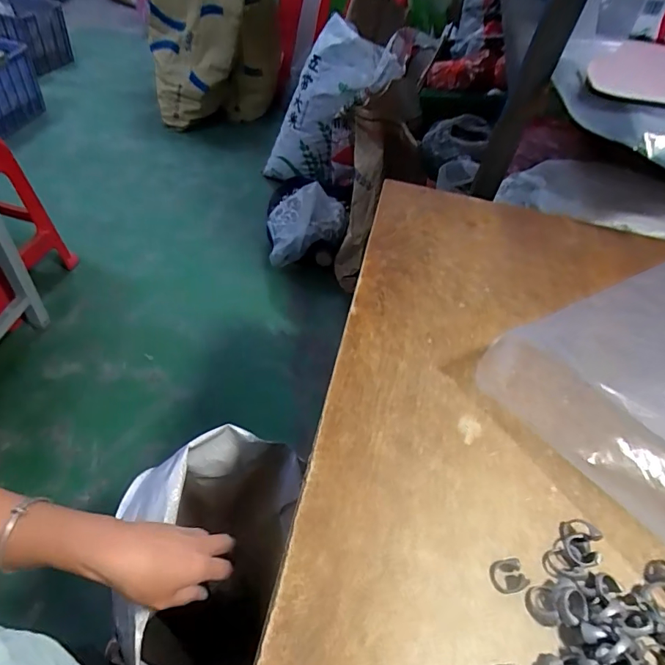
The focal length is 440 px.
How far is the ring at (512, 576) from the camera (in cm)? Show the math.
Edge pixels: (500, 559), (517, 593)
Actual span ≈ 2.9 cm
Span in pixels = √((517 - 500)² + (593 - 559)²) = 38 px
Distance = focal length × actual span / span in pixels = 440 × 2.9 / 38 = 33.6 cm
